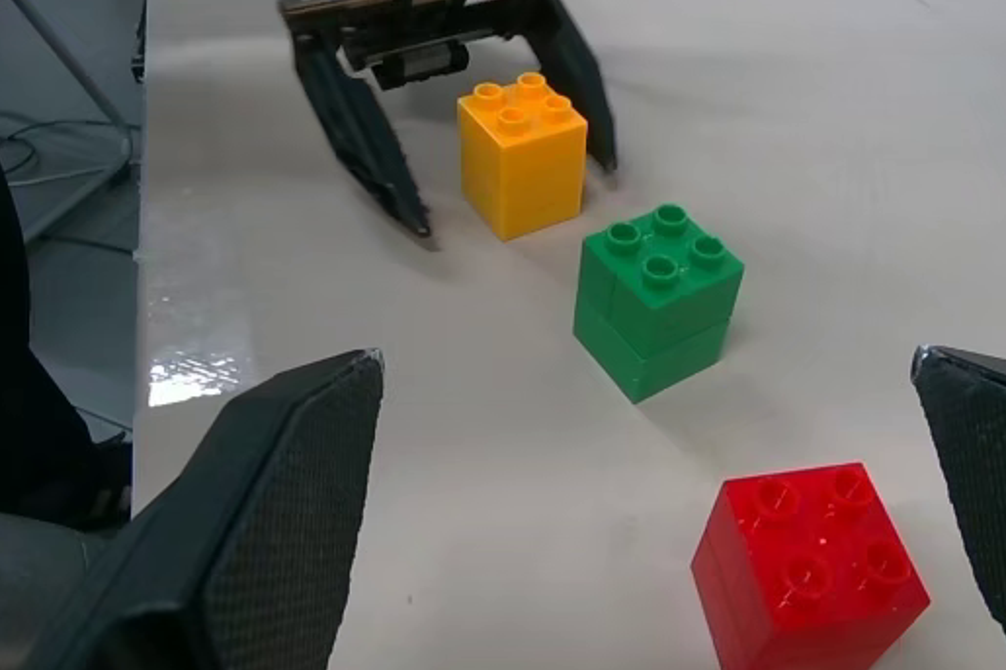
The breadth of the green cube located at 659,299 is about 5 centimetres.
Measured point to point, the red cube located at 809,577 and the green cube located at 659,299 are 7 centimetres apart.
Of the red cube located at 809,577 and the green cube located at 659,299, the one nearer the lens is the red cube.
